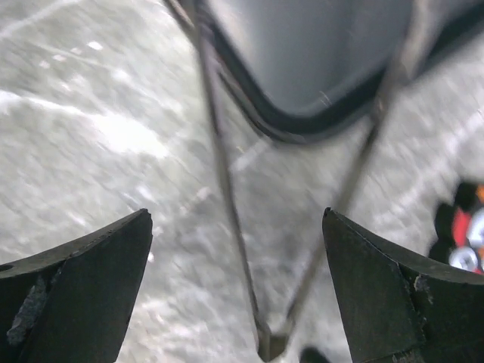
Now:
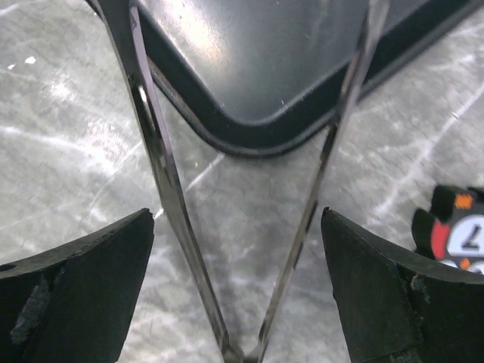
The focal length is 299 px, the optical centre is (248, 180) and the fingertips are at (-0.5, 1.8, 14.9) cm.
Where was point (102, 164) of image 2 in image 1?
[153, 145]
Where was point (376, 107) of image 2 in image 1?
[408, 101]
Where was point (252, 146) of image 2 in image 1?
[296, 131]
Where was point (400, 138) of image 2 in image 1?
[428, 132]
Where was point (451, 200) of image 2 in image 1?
[473, 190]
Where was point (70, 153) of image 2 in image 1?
[124, 133]
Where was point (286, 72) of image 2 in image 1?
[328, 64]
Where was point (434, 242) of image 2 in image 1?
[455, 230]
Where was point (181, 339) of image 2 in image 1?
[213, 314]
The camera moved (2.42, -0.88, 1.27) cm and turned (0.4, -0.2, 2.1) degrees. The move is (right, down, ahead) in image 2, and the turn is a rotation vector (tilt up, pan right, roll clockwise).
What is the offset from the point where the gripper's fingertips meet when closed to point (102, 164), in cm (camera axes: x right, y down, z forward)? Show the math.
In image 1: (153, 145)
Lens distortion: small
Corrected for the turn = (153, 145) rotated by (-0.4, 0.2, -2.1) degrees = (153, 151)
Parallax in x = 153 − 102 = 51 px
Pixels from centre = 153 − 248 = -95 px
Depth = (focal length × move right − pixels from centre × move ahead) / parallax = (299 × 2.42 − (-95) × 1.27) / 51 = (723.58 − (-120.65)) / 51 = 844.23 / 51 = 16.6 cm
Right of the camera = (x − centre x) × depth / focal length = (102 − 248) × 16.6 / 299 = -8.1 cm
Down from the camera = (y − centre y) × depth / focal length = (164 − 180) × 16.6 / 299 = -0.9 cm
Offset = (right, down, depth) − fingertips = (-8.1, -0.9, 16.6) − (-0.5, 1.8, 14.9) = (-7.6, -2.7, 1.7) cm
If I closed now, would that point be between the fingertips? no
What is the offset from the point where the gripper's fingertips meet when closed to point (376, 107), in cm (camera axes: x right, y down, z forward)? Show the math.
In image 1: (408, 101)
Lens distortion: small
Corrected for the turn = (408, 101) rotated by (-0.4, 0.2, -2.1) degrees = (406, 97)
Parallax in x = 406 − 376 = 30 px
Pixels from centre = 406 − 248 = 158 px
Depth = (focal length × move right − pixels from centre × move ahead) / parallax = (299 × 2.42 − 158 × 1.27) / 30 = (723.58 − 200.66) / 30 = 522.92 / 30 = 17.4 cm
Right of the camera = (x − centre x) × depth / focal length = (376 − 248) × 17.4 / 299 = 7.4 cm
Down from the camera = (y − centre y) × depth / focal length = (107 − 180) × 17.4 / 299 = -4.2 cm
Offset = (right, down, depth) − fingertips = (7.4, -4.2, 17.4) − (-0.5, 1.8, 14.9) = (7.9, -6.0, 2.5) cm
If I closed now, would that point be between the fingertips? no
